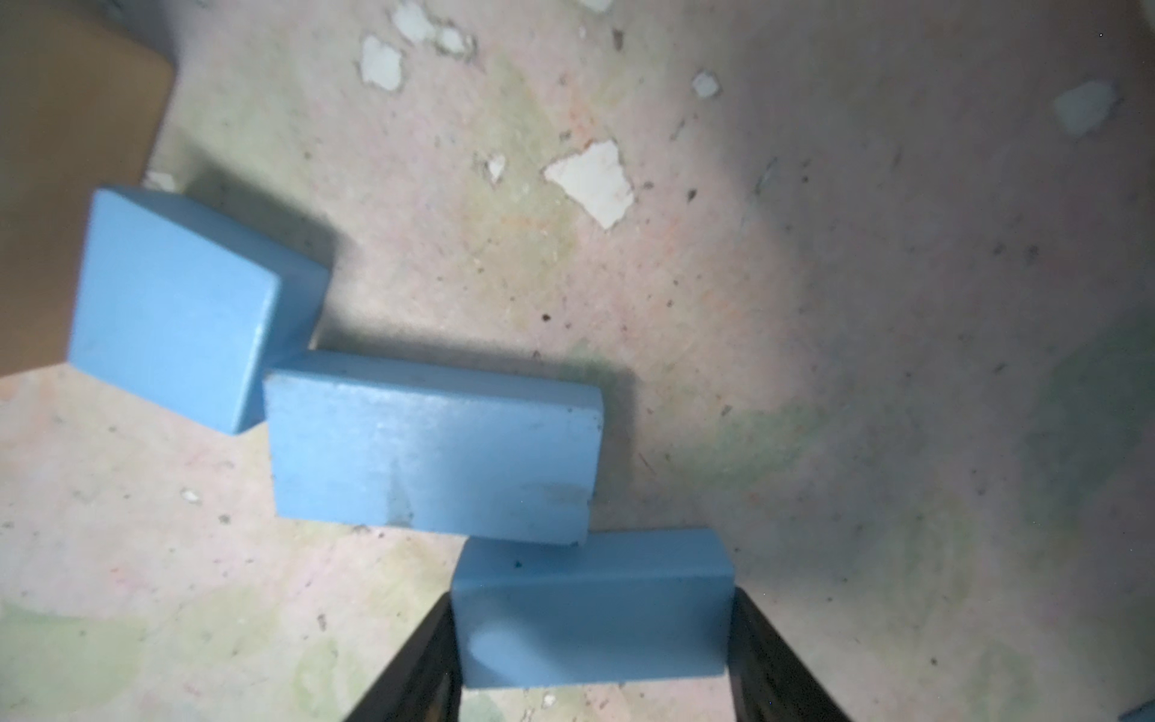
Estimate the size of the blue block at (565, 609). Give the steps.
True size ≈ 5.8 cm
Endpoints: (454, 615), (732, 602)
Size in the image = √((732 - 454)² + (615 - 602)²) = 278 px
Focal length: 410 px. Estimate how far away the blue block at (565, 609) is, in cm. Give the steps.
Depth = focal length · true size / size in the image = 410 · 5.8 / 278 = 8.6 cm
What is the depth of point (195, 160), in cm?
7.5
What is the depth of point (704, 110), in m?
0.076
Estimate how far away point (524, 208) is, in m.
0.079
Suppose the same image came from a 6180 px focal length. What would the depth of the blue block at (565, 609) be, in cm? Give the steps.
Depth = focal length · true size / size in the image = 6180 · 5.8 / 278 = 128.9 cm
